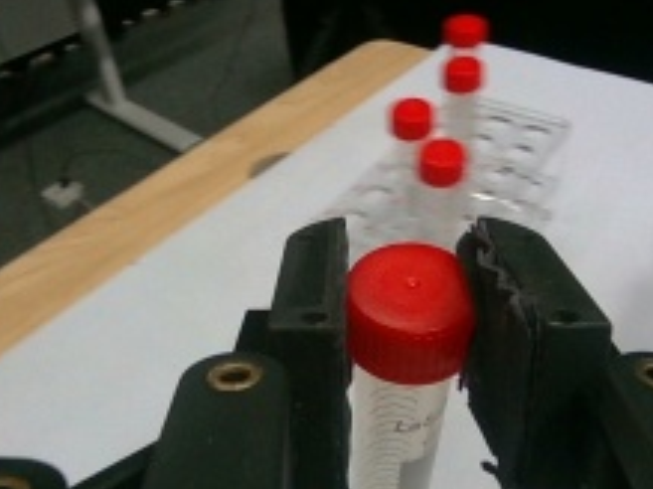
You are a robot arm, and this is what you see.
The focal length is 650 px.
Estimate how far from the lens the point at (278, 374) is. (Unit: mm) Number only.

70

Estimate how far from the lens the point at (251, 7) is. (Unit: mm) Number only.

2416

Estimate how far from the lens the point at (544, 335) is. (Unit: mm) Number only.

69

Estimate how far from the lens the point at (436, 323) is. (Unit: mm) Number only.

84

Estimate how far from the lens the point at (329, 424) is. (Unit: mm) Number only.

76

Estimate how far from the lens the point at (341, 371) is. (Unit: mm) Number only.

76

